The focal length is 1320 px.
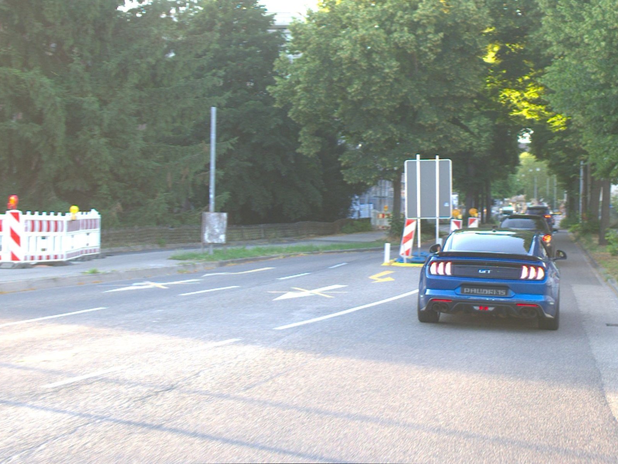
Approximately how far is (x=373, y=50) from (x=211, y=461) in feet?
144

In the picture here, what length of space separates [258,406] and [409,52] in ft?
149

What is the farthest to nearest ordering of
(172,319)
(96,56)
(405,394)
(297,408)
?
(96,56) → (172,319) → (405,394) → (297,408)

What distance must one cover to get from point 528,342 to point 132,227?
2660cm

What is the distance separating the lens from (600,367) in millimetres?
14039

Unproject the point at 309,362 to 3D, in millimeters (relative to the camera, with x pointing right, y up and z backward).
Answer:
(4, -1293, -13262)

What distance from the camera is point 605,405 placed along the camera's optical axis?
36.5 feet

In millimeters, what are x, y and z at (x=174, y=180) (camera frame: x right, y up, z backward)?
(-4393, 1671, -43165)

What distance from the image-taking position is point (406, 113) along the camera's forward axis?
53648 mm

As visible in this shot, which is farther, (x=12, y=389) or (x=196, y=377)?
(x=196, y=377)

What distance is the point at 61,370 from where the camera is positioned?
39.6 feet

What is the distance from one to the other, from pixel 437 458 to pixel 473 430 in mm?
1120

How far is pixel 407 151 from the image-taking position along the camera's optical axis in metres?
53.2

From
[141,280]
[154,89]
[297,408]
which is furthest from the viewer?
[154,89]

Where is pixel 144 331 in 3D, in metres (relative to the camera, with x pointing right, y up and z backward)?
(-1.95, -1.17, -15.65)

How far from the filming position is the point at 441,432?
9350 millimetres

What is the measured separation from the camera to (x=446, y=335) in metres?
16.9

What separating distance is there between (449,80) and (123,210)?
18.3 m

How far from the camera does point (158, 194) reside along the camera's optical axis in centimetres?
4323

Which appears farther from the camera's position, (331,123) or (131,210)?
(331,123)

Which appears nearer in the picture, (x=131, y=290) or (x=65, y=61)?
(x=131, y=290)

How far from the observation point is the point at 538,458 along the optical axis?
8.59 metres

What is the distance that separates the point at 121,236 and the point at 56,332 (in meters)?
22.0
